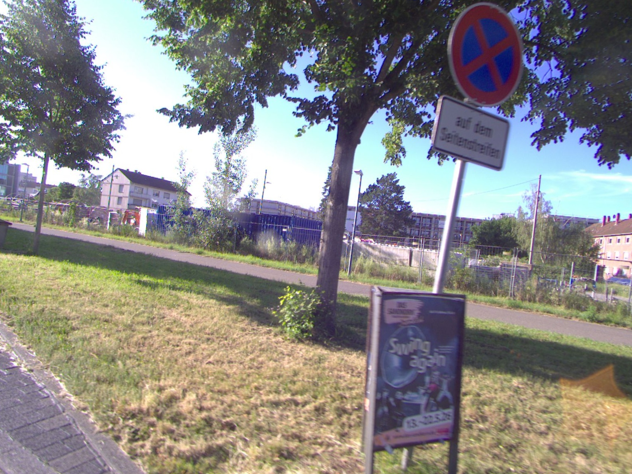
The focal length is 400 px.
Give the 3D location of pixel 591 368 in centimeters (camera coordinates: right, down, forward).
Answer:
(458, 209, 656)

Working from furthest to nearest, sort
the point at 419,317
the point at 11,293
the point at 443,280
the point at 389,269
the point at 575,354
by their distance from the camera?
1. the point at 389,269
2. the point at 443,280
3. the point at 419,317
4. the point at 575,354
5. the point at 11,293

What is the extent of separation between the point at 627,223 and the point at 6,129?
94.7m

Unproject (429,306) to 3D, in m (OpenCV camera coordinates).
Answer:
(3.40, 2.04, 11.92)

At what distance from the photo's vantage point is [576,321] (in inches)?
476

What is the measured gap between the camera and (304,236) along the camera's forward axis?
22399 millimetres

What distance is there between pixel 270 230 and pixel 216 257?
11.3 feet

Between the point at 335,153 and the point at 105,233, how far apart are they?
2606 cm

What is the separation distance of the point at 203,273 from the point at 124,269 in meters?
2.43

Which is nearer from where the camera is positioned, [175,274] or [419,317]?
[419,317]

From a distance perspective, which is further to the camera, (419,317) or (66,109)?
(66,109)

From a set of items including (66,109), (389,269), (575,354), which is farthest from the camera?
(389,269)

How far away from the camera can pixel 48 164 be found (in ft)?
38.9

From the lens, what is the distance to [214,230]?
75.3 feet

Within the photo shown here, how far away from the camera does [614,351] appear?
25.8 ft

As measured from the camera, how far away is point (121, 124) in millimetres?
12181

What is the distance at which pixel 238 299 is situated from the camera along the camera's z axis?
9.05m

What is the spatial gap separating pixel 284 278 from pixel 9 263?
8.59 m

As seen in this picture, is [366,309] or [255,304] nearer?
[255,304]

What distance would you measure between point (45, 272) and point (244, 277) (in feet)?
19.4

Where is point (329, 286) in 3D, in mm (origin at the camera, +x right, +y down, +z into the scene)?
(223, 818, 6788)

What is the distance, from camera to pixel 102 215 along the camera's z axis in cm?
3861

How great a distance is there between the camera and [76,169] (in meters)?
11.9
